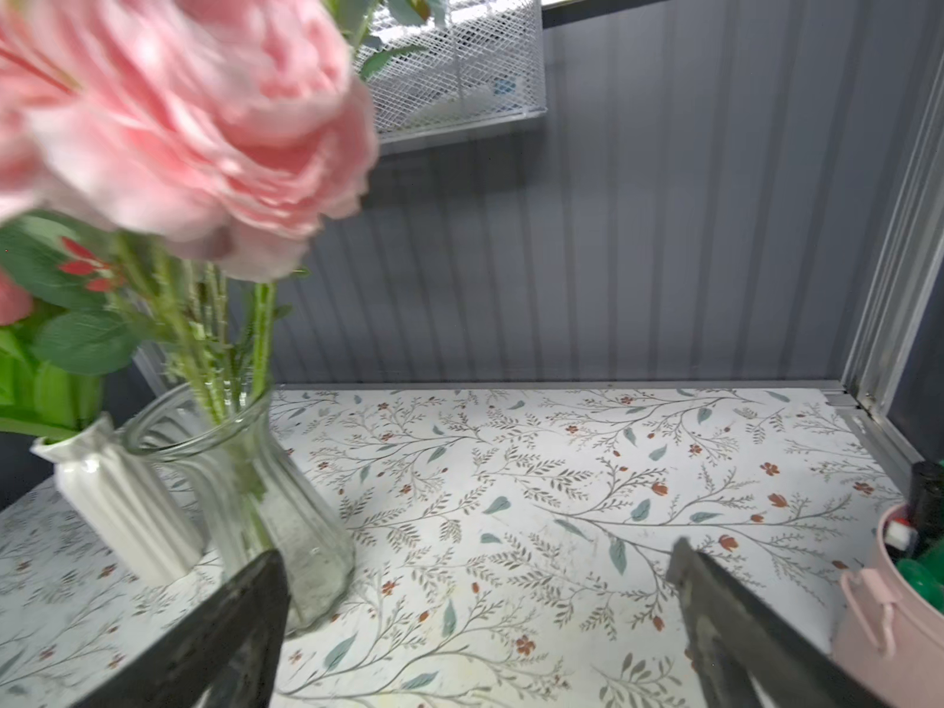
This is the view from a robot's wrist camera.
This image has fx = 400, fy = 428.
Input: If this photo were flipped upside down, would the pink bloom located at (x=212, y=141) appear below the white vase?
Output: Yes.
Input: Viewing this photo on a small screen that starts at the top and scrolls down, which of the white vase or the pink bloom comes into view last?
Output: The white vase.
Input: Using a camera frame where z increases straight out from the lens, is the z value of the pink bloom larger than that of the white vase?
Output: No.
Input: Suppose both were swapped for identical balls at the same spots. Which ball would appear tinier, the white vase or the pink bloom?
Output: The white vase.
